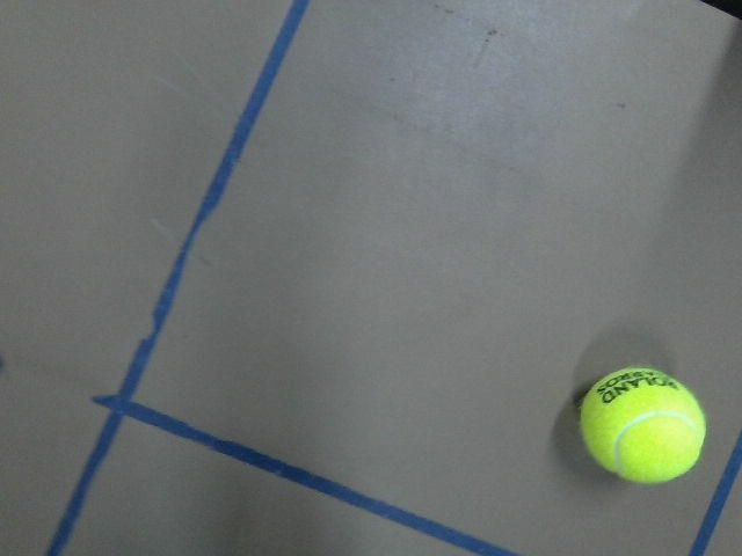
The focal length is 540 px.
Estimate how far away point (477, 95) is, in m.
0.36
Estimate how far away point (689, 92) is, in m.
0.37
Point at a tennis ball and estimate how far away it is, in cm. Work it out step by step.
Pixel: (642, 422)
Opposite edges: (642, 367), (642, 482)
Span in the image = 482 − 367 = 115 px
True span ≈ 6.8 cm
Distance from the camera = focal length × true span / span in the image = 540 × 6.8 / 115 = 31.9 cm
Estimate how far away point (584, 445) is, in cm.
36.7
